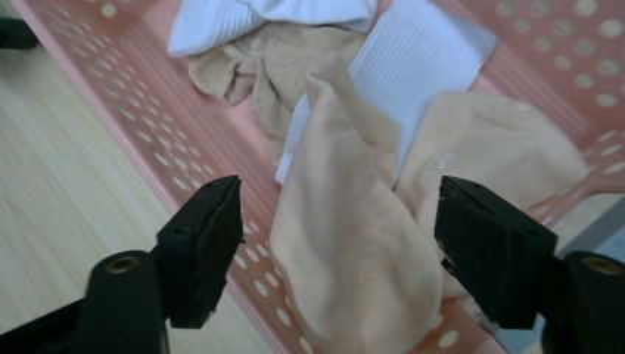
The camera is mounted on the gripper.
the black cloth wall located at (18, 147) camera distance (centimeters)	black cloth wall not found
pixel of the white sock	(429, 61)
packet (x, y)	packet not visible
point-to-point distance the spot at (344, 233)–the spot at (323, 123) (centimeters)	5.4
